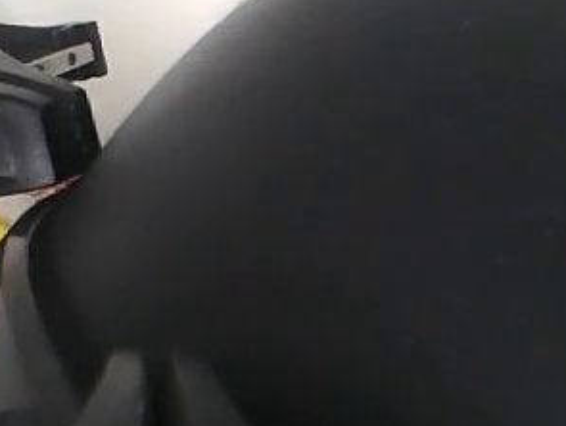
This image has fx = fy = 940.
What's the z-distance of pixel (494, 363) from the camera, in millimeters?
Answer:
115 millimeters.
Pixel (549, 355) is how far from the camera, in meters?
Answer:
0.115 meters.
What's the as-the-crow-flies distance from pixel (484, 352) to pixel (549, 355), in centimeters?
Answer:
0.7 centimeters.
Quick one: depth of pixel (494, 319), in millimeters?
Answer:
118 millimeters.
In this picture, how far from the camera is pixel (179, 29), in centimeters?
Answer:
103.1 centimeters.
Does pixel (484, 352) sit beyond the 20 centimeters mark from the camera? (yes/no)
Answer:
No.
